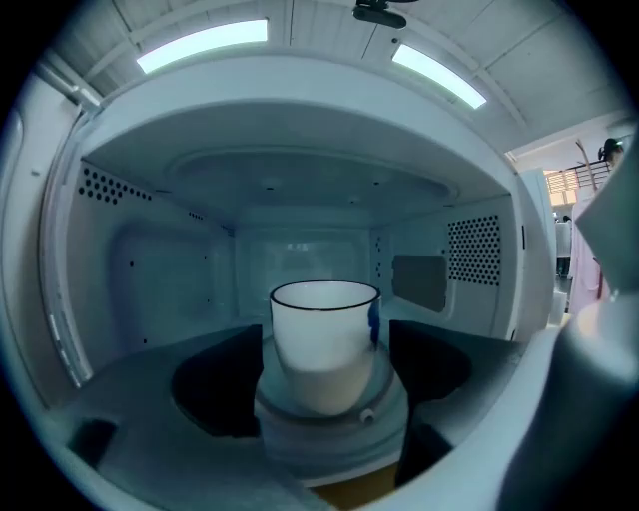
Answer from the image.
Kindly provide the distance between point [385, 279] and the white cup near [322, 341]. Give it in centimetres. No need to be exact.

Straight line: 23cm.

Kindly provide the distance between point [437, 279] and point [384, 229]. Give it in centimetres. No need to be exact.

Straight line: 14cm.

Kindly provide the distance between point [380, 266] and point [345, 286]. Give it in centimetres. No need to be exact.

Straight line: 19cm.

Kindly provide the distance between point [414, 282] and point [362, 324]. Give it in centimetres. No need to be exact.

Straight line: 16cm.

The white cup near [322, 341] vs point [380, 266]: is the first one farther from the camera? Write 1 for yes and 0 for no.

0

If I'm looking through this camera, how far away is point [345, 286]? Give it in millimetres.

133mm or so.

